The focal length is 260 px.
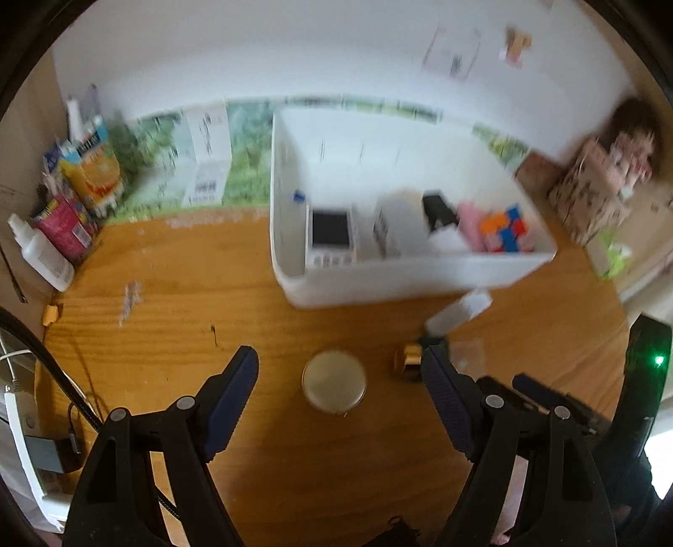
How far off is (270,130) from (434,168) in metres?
0.269

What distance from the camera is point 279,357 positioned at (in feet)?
0.710

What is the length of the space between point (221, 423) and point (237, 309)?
6.74 inches

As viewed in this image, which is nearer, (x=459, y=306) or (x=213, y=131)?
(x=459, y=306)

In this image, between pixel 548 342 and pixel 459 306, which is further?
pixel 548 342

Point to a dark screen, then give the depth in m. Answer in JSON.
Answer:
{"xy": [330, 235], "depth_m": 0.253}

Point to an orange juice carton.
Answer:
[95, 177]

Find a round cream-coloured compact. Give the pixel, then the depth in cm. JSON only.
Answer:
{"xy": [334, 381], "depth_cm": 19.9}

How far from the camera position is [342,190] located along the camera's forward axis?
0.323m

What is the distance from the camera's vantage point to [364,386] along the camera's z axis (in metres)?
0.201

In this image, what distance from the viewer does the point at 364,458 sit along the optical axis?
7.20 inches

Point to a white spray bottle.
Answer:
(40, 248)

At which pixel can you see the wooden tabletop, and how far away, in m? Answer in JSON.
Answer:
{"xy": [176, 336], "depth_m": 0.208}

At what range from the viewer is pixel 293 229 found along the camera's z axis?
0.907ft

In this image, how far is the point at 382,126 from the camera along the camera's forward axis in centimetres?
31.3

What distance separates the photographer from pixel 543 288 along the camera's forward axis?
0.306m

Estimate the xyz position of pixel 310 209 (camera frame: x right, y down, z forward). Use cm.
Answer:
(-2.7, -7.5, 26.4)

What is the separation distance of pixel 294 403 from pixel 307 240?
15.0 cm

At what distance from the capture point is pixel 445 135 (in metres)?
0.327

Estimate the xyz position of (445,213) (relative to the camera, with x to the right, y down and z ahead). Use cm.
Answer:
(13.6, -8.5, 29.7)

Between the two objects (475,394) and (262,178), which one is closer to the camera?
(475,394)

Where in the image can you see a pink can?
[63,224]

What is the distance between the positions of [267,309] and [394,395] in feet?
0.463
